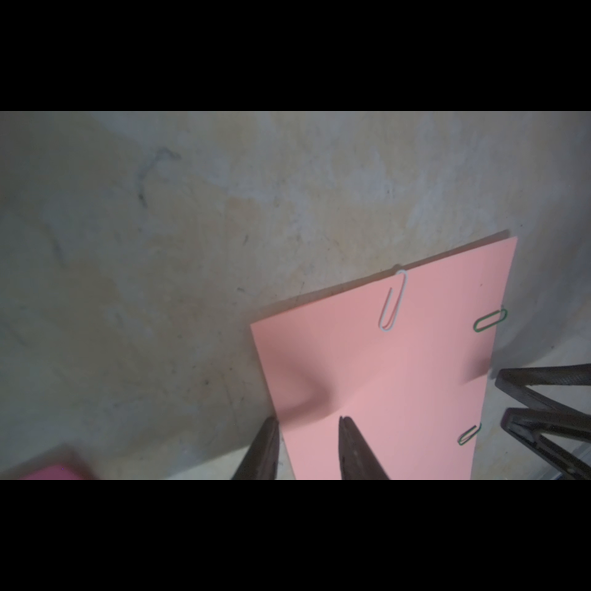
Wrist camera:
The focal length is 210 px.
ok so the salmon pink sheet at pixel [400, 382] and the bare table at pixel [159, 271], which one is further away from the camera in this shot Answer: The salmon pink sheet.
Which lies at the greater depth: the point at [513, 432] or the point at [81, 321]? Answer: The point at [513, 432].
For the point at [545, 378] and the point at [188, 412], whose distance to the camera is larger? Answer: The point at [545, 378].
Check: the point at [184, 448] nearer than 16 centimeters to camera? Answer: Yes.
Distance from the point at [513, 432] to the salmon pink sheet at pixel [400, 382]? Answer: 7.0 centimeters.
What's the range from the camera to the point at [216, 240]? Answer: 6.3 centimeters.
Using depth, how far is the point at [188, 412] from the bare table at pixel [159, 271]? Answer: 4.8 centimeters.
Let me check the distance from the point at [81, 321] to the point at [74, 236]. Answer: 2.1 centimeters.
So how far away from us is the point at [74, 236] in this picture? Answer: 5.2 centimeters.
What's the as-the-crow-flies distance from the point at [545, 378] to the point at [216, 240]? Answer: 19.5 centimeters.
